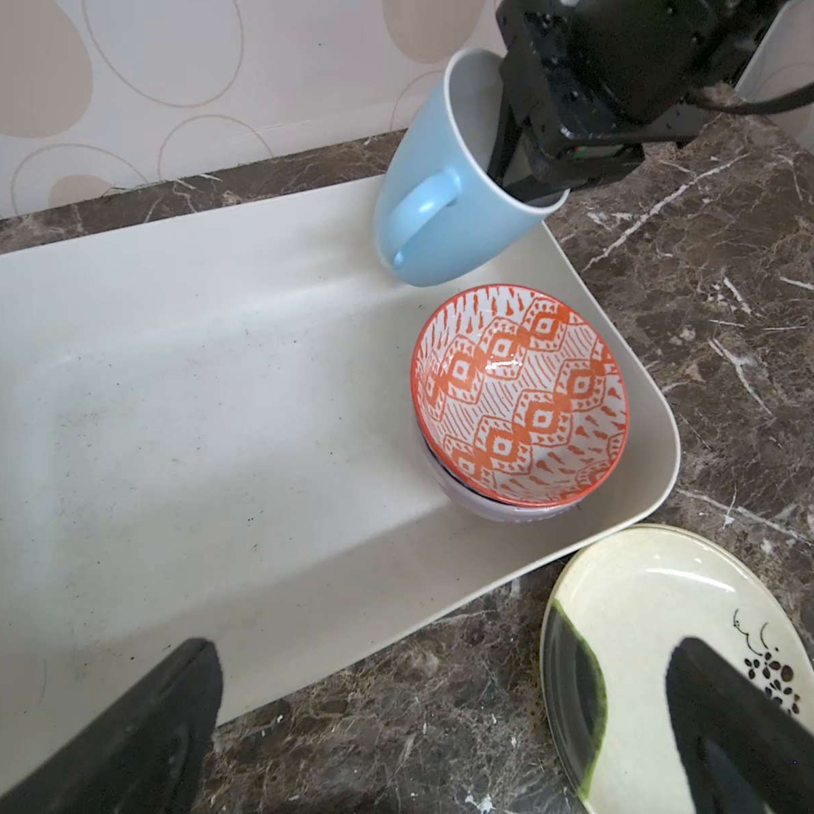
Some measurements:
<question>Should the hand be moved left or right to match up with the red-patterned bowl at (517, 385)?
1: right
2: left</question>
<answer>1: right</answer>
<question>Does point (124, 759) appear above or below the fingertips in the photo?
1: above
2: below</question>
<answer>2: below</answer>
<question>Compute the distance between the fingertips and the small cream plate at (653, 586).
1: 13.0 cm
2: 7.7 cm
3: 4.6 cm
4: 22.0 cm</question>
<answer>4: 22.0 cm</answer>
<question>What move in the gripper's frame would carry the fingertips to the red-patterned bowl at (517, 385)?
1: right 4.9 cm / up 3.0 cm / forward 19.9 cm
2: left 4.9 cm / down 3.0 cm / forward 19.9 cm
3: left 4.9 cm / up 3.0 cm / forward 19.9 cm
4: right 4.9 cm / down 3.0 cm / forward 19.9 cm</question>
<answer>4: right 4.9 cm / down 3.0 cm / forward 19.9 cm</answer>
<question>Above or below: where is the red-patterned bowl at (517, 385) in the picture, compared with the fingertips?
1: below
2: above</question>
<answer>2: above</answer>
